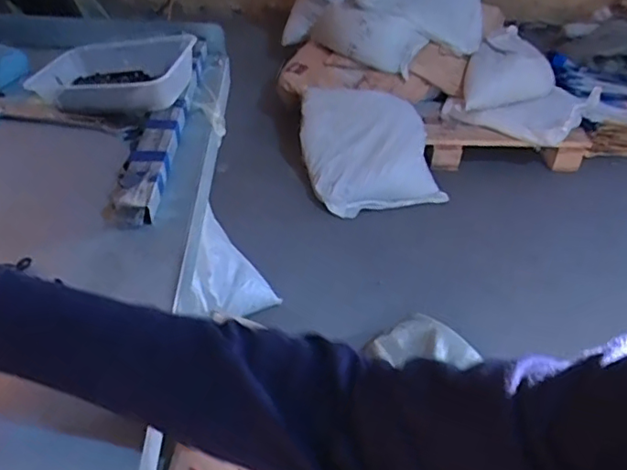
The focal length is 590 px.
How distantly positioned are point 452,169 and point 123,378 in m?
1.814

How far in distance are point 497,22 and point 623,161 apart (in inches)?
29.67

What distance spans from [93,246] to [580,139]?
2.137 m

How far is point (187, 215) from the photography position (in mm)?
526

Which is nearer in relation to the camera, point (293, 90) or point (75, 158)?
point (75, 158)

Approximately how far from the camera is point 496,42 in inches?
82.14

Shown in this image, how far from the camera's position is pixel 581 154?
2211 millimetres

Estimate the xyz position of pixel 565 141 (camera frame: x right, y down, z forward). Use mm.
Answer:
(934, -348, 2143)

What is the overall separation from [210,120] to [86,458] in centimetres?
38.5

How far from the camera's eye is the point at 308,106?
1906 mm

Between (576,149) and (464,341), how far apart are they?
3.807ft

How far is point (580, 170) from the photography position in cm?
222.4

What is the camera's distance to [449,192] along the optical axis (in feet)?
6.399

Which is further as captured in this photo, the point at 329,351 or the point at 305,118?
the point at 305,118

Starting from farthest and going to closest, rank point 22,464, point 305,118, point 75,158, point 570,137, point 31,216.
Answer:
point 570,137
point 305,118
point 75,158
point 31,216
point 22,464

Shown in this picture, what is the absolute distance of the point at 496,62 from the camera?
2.058 m

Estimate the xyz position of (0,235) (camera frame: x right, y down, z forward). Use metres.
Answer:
(-0.248, 0.000, 0.487)

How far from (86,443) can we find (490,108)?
1934 mm

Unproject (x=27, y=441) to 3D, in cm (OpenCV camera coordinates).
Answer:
(-16.9, 12.2, 36.1)

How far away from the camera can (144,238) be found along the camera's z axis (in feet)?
1.622

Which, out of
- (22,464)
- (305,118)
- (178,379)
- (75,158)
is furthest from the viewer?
(305,118)

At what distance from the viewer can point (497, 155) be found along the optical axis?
2.034 metres

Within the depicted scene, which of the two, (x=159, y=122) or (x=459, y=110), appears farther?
(x=459, y=110)
